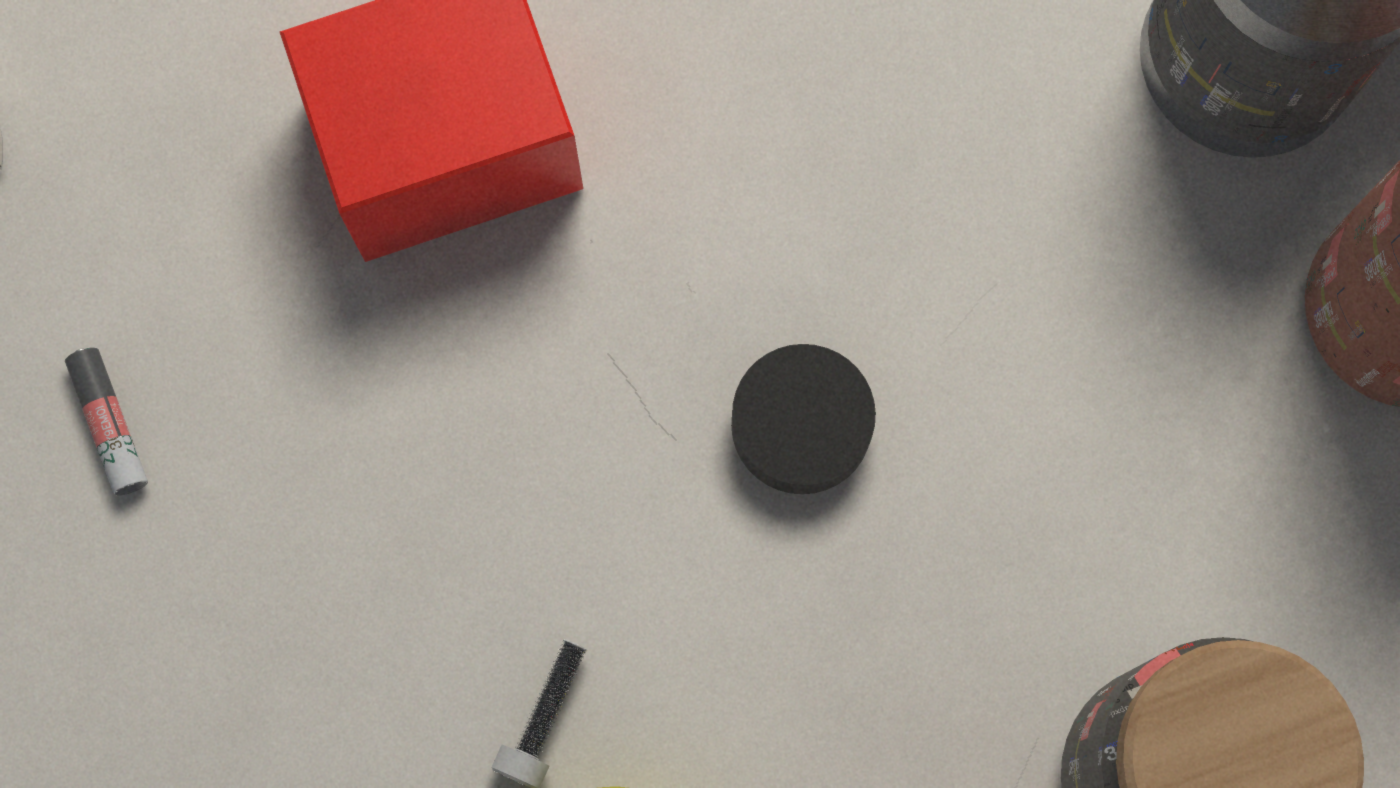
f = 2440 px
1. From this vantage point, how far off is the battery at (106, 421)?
approx. 28 in
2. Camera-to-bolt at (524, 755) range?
approx. 27 in
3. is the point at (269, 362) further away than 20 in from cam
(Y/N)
Y
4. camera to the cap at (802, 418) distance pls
approx. 28 in
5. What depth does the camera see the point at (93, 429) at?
approx. 28 in
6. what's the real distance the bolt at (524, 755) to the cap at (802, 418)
approx. 5 in
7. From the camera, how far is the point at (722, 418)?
approx. 29 in
